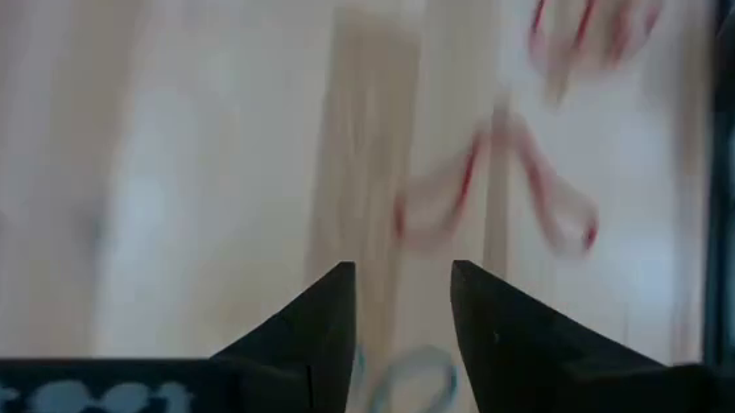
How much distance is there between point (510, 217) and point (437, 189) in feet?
0.142

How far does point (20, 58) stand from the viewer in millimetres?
187

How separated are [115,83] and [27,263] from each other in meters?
0.087

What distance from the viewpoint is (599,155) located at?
9.61 inches

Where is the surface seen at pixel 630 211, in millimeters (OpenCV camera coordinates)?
(152, 3, 245)

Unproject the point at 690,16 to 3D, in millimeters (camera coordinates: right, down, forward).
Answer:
(205, -120, 267)

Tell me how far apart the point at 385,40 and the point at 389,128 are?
0.155 ft

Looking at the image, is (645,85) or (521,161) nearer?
(521,161)

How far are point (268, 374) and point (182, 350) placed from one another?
0.176 metres

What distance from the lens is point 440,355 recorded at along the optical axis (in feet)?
0.703

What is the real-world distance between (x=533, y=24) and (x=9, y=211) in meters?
0.276

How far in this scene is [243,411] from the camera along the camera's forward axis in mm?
36

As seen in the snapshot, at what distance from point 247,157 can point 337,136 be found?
4.5 cm

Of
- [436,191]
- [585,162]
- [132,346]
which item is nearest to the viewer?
[132,346]

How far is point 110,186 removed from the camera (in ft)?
0.623

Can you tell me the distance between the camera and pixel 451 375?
0.215 meters

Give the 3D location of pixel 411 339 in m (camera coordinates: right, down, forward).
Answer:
(0.022, 0.066, 0.212)

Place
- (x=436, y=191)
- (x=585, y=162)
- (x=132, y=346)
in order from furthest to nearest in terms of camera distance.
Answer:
(x=585, y=162)
(x=436, y=191)
(x=132, y=346)

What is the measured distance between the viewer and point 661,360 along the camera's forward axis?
0.241 metres

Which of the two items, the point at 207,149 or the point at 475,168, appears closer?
the point at 207,149

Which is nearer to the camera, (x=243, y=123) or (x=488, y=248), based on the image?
(x=243, y=123)

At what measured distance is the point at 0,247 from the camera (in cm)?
17.9

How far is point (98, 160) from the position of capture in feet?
0.623
